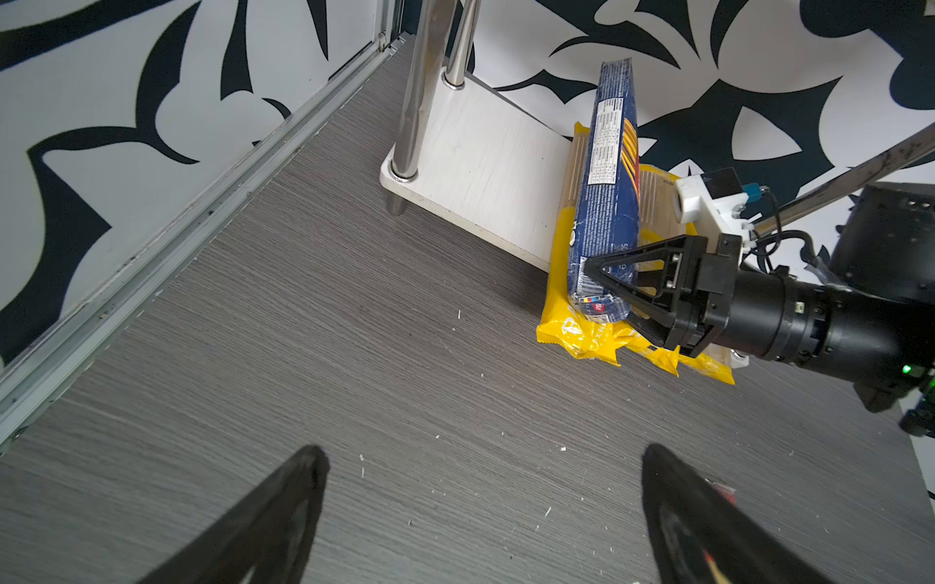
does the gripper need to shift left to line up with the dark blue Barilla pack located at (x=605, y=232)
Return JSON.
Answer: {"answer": false}
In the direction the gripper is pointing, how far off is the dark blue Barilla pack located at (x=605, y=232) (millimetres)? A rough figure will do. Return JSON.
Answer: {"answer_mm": 204}
